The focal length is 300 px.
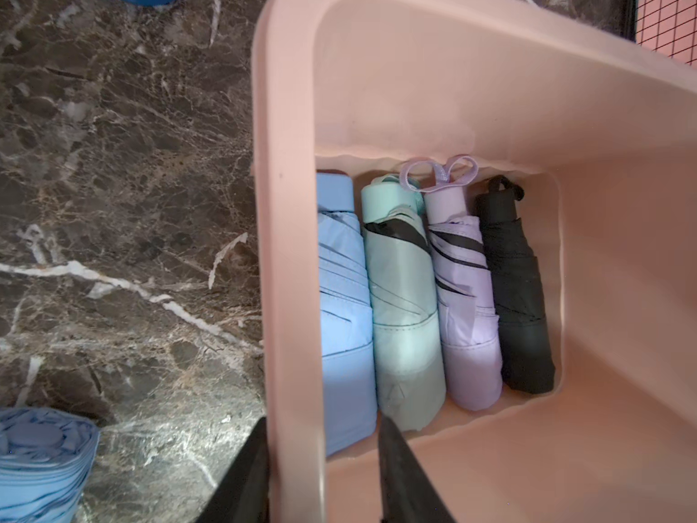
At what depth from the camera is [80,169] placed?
16.5 centimetres

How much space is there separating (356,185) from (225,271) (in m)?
0.105

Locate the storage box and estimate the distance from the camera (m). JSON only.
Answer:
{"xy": [282, 225], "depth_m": 0.070}

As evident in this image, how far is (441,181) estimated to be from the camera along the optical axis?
0.225m

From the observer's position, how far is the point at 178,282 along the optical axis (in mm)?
188

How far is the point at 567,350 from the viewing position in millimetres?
276

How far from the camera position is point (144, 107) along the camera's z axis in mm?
178

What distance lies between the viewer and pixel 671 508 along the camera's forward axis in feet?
0.591

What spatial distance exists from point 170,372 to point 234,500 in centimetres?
15.7

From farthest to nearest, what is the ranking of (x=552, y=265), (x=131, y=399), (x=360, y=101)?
(x=552, y=265)
(x=131, y=399)
(x=360, y=101)

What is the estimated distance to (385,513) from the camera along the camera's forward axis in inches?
3.09

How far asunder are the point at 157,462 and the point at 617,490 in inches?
10.89

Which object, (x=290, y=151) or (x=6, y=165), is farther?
(x=6, y=165)

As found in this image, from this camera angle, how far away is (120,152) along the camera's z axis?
17.3 cm

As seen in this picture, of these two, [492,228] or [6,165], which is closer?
[6,165]

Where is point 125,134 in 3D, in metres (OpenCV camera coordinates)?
(-0.135, -0.072, 0.174)

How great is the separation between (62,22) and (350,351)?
243 millimetres

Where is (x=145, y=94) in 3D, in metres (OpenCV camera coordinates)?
(-0.125, -0.096, 0.178)
